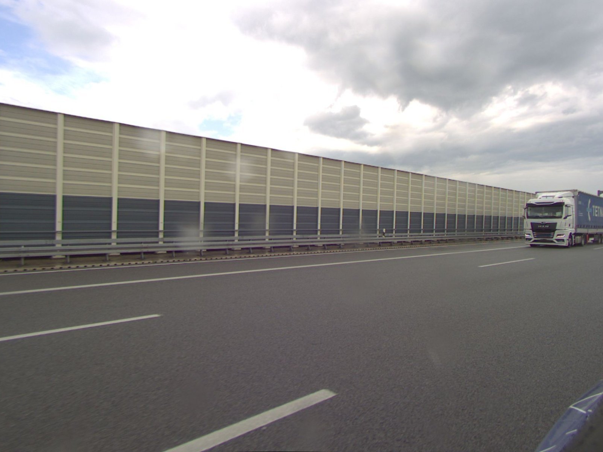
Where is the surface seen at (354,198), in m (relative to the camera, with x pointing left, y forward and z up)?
(-3.51, 25.43, 1.79)

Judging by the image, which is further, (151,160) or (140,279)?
(151,160)

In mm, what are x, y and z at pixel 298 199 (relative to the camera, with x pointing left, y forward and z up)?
(182, 22087, 1489)

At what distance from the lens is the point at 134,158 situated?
51.4 ft

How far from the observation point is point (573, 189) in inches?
1105

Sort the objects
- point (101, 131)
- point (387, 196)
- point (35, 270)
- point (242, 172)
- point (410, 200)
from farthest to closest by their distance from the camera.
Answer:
point (410, 200) → point (387, 196) → point (242, 172) → point (101, 131) → point (35, 270)

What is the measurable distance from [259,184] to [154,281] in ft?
37.2

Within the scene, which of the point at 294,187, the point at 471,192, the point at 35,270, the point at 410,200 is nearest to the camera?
the point at 35,270

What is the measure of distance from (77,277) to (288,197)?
42.8 ft

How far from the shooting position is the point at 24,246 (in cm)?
1214

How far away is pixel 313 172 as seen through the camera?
74.8ft

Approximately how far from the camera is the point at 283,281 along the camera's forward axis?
9.58m

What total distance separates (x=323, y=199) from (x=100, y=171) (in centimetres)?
1294

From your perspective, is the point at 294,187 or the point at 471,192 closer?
the point at 294,187

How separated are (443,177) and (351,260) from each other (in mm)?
21262

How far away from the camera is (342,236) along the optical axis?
24613mm

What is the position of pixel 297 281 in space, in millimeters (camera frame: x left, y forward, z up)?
(112, 9691, -1369)

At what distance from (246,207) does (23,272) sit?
10509mm

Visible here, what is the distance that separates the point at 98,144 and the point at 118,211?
2.73 metres

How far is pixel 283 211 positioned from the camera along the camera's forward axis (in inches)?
839

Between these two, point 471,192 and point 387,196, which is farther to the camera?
point 471,192

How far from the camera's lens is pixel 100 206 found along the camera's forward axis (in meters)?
14.8

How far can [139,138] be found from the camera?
1578 centimetres
